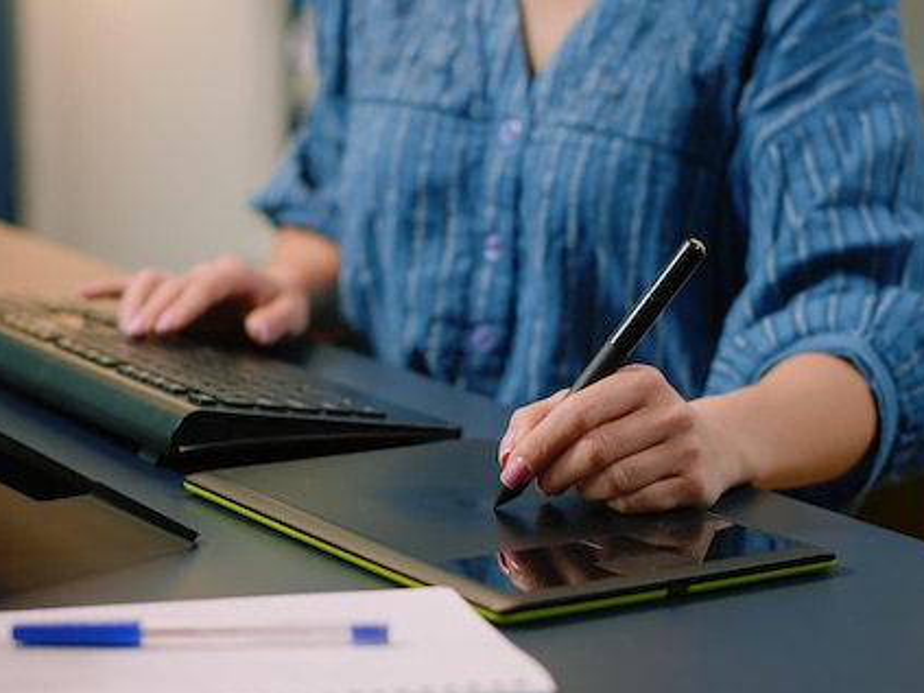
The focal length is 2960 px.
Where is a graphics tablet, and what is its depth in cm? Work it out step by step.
Pixel: (505, 541)
Edges: (186, 484), (824, 567)
Size in pixels = sqrt((824 - 186)^2 + (567 - 484)^2) = 643 px
Actual size ≈ 28.1 cm
Distance = focal length * actual size / size in pixels = 2960 * 28.1 / 643 = 129.4 cm
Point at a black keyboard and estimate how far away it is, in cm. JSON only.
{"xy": [151, 379], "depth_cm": 152.1}
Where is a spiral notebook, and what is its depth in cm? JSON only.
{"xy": [232, 678], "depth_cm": 108.7}
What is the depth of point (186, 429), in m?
1.435
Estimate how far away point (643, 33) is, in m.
1.813
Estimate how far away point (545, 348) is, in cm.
187.0
